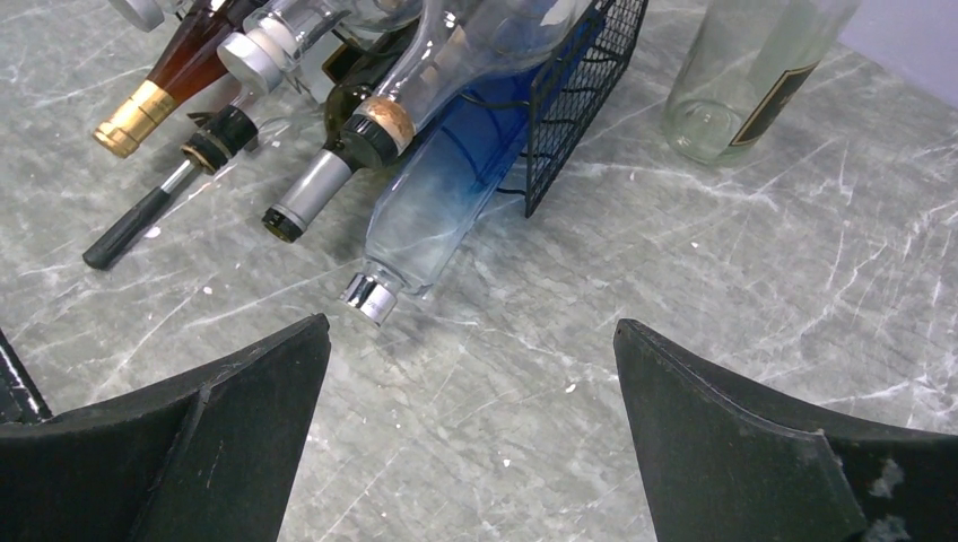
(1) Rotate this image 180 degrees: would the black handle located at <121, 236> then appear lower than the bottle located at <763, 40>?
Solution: No.
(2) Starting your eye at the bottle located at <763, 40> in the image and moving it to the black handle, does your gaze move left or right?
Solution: Left.
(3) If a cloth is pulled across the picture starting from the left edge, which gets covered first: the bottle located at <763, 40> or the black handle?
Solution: The black handle.
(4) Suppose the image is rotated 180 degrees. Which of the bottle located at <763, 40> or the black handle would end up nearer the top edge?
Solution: The black handle.
